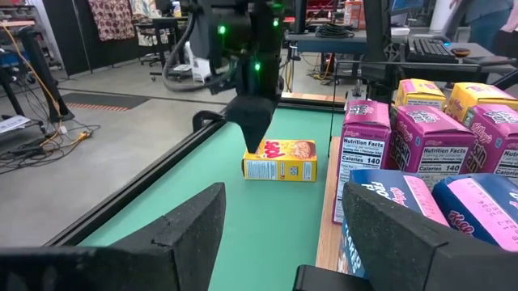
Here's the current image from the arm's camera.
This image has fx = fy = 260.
The left/right gap between the gripper fingers and the magenta raisin bran box at (491, 118) measures 8.2 inches to the right.
The approach depth from the fingertips to the magenta raisin bran box at (491, 118) is about 5.8 inches.
Compared with the fingertips, the yellow cereal box at (472, 94) sits off to the side by 9.0 inches to the right.
The approach depth from the fingertips to the pink box at (366, 129) is about 5.0 inches.
From the hand's current position, the pink box at (366, 129) is to the right.
The along-axis distance from the fingertips to the yellow cereal box at (472, 94) works out to 8.0 inches.
